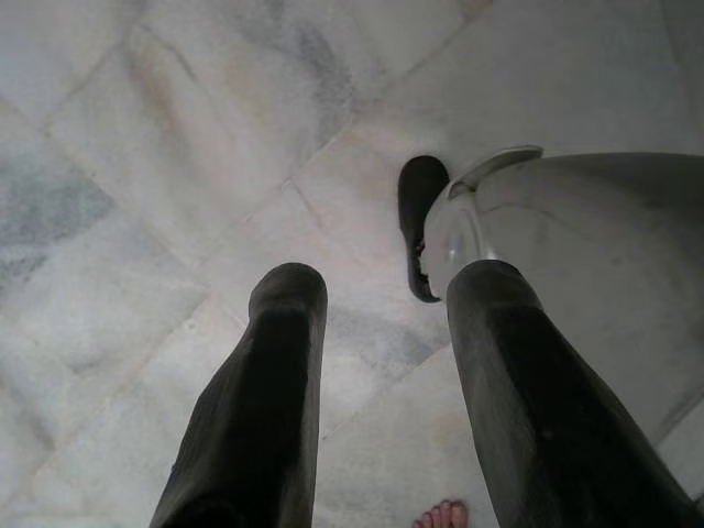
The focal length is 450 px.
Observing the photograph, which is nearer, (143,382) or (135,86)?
(135,86)

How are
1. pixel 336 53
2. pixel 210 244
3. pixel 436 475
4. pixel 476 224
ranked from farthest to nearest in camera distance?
1. pixel 436 475
2. pixel 210 244
3. pixel 336 53
4. pixel 476 224

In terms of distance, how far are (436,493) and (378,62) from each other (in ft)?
2.00

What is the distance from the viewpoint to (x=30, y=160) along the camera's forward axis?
588 mm

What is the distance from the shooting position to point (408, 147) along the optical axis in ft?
1.88

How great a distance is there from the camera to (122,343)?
0.64 metres

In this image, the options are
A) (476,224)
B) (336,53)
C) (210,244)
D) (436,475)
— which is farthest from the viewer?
(436,475)

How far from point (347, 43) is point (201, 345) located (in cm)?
44.8

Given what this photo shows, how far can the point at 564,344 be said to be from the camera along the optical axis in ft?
0.23

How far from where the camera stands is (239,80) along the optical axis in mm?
560

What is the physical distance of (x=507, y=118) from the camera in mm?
566

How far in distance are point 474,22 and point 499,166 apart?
40.5cm

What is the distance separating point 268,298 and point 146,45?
60.1cm

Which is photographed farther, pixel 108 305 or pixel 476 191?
pixel 108 305

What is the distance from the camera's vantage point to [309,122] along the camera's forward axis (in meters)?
0.57

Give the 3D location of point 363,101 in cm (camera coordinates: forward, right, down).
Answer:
(56.2, 1.0, -20.2)

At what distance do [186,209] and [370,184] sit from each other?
9.69 inches

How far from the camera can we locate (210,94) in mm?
565

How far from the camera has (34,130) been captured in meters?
0.58

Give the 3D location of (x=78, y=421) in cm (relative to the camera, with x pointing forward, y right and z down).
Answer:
(66.0, -41.1, 23.7)

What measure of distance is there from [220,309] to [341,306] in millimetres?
168

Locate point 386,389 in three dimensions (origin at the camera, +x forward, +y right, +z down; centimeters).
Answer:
(63.5, 4.4, 18.1)

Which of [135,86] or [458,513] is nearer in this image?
[135,86]
